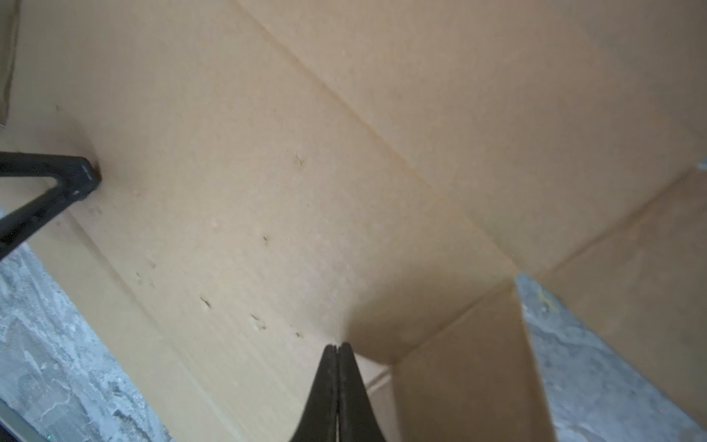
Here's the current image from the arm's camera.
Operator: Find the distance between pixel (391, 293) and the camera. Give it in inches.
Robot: 3.7 inches
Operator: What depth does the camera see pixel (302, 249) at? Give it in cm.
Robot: 10.2 centimetres
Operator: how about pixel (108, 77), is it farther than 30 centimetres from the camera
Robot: Nope
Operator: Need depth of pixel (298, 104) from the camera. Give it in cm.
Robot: 9.0 centimetres
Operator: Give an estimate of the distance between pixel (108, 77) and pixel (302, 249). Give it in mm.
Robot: 125 millimetres
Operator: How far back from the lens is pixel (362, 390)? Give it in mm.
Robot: 69 millimetres
